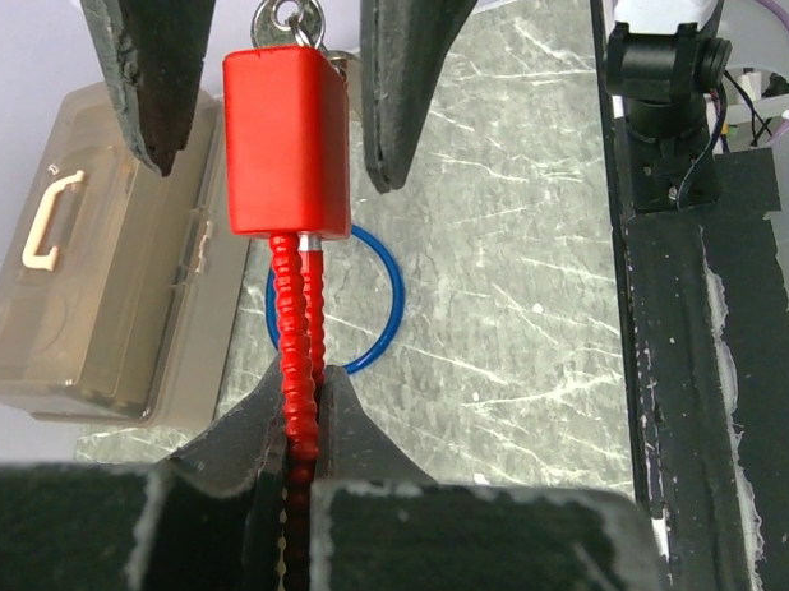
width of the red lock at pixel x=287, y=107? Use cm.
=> 2.2 cm
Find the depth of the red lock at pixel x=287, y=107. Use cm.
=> 8.9 cm
